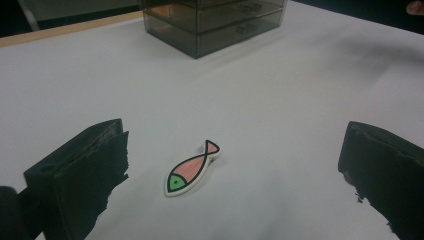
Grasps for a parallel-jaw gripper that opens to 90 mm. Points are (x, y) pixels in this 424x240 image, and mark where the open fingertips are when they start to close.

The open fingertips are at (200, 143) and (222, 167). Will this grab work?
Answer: Yes

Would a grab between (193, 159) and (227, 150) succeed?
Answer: No

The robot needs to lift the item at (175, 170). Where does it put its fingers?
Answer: [[184, 145], [225, 182]]

